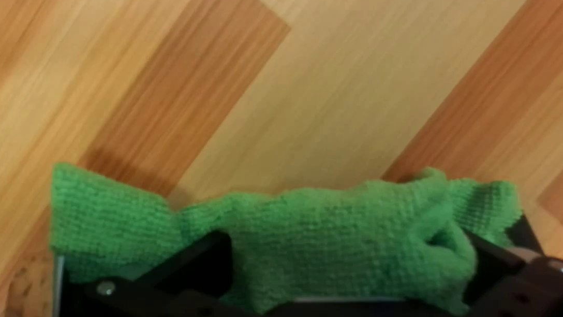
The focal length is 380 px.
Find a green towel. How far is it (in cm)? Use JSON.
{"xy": [311, 239], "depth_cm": 11.6}
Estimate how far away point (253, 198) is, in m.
0.130
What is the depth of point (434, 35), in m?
0.127
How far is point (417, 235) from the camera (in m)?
0.112
